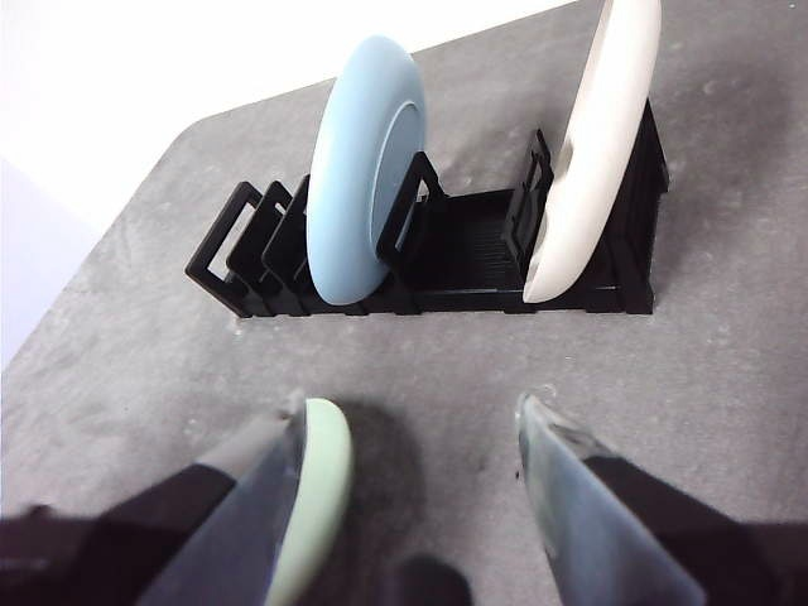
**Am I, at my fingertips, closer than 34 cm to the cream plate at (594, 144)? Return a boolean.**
true

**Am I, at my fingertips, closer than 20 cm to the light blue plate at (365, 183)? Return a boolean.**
false

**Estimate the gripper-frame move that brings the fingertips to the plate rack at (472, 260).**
4.9 cm to the right, 6.3 cm down, 32.6 cm forward

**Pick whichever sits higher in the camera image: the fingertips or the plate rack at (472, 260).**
the plate rack at (472, 260)

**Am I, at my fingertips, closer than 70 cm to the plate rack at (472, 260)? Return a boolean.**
true

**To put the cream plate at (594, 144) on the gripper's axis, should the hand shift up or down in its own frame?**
up

